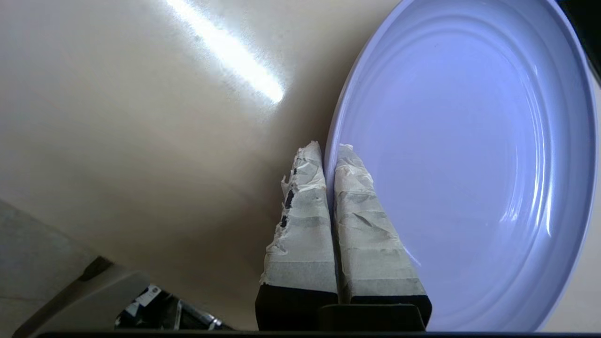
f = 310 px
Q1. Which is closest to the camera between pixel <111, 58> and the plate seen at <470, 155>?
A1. Pixel <111, 58> is nearer the lens.

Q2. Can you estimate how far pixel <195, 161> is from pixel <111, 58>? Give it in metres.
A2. About 0.051m.

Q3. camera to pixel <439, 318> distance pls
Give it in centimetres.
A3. It's roughly 16.9cm from the lens.

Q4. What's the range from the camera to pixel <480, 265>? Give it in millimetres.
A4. 185mm.

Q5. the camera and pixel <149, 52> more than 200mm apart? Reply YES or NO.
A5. NO

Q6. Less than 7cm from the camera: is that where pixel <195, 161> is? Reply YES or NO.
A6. NO

